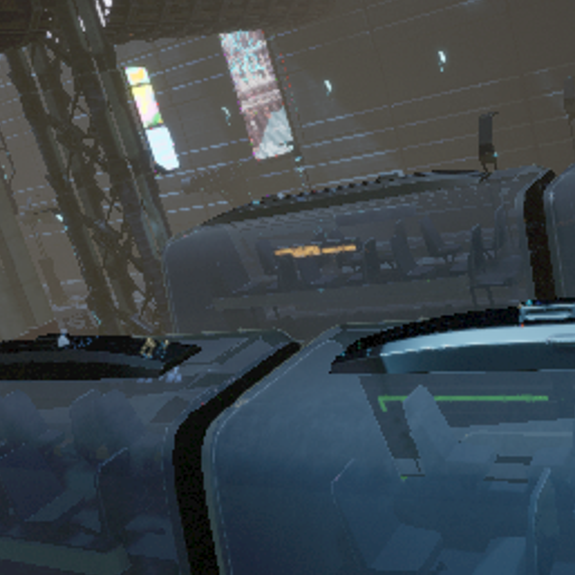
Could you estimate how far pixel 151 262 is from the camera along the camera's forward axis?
21.5m

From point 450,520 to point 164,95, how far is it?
3370 cm

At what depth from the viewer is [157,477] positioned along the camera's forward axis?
8.88 metres

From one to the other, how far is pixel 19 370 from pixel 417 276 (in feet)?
21.2

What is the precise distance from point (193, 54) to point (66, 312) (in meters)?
14.0

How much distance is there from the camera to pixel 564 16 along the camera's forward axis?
80.5 feet

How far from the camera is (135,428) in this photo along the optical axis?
366 inches

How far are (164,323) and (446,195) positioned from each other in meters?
14.0

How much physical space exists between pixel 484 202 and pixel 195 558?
2531 cm

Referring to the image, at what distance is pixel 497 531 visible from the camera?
6056 mm

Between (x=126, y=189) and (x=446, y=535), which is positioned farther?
(x=126, y=189)

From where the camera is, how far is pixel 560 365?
14.8ft

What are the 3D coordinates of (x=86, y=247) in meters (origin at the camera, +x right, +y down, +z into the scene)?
(-5.85, -1.28, 23.10)

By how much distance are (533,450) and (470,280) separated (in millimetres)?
5835

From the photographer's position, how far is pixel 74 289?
4326 centimetres

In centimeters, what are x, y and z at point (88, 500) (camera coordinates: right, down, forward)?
(-226, 251, 929)

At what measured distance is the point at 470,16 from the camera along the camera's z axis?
26.4m

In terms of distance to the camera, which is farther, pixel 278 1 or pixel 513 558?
pixel 278 1

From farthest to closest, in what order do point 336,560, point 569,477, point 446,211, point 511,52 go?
point 446,211 > point 511,52 > point 336,560 > point 569,477

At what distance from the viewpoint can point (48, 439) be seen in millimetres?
10280

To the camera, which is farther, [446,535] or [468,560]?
[446,535]

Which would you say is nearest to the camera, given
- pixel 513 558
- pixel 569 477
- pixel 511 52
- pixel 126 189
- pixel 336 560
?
pixel 513 558

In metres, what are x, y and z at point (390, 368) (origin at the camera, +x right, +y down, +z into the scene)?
(0.80, 0.60, 5.35)
